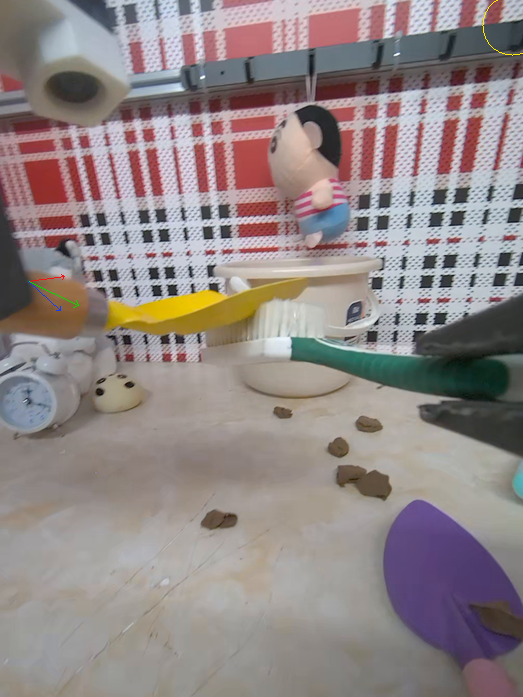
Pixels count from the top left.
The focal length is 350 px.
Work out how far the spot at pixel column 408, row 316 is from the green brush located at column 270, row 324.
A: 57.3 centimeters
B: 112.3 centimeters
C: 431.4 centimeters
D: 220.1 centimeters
A: 57.3 centimeters
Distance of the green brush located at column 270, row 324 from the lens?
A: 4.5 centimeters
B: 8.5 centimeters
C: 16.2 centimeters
C: 16.2 centimeters
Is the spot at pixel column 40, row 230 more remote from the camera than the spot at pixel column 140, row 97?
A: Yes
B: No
A: Yes
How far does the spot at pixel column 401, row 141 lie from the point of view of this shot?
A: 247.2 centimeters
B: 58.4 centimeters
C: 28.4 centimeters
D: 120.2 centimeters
B: 58.4 centimeters
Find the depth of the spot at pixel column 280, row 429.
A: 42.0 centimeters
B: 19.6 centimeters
A: 42.0 centimeters
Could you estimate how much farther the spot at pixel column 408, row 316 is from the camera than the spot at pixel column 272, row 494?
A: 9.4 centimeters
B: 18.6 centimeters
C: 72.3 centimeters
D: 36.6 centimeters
D: 36.6 centimeters
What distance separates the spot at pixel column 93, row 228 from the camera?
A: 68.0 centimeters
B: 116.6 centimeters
A: 68.0 centimeters
